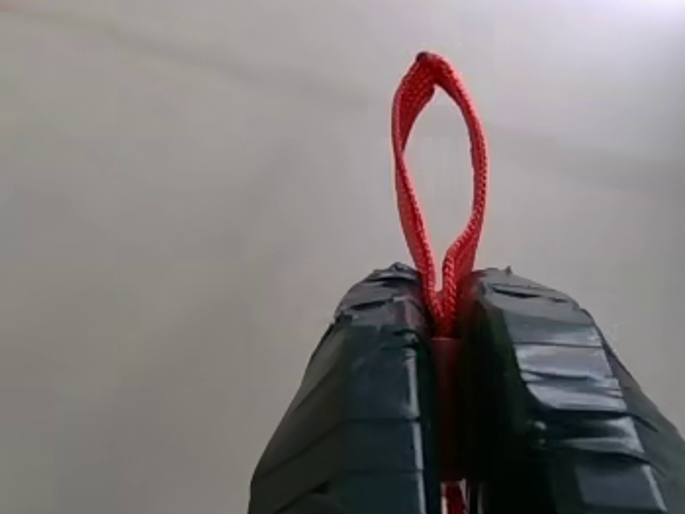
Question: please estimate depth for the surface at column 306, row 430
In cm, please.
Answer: Around 6.6cm.

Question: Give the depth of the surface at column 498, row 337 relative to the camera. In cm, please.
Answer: 7.3cm from the camera.

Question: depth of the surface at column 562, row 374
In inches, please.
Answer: Estimated at 2.6in.

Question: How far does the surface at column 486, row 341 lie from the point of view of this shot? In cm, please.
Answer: It's 7.5cm away.

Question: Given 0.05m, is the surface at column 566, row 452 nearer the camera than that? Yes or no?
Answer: no

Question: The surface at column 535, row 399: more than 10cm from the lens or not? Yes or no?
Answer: no

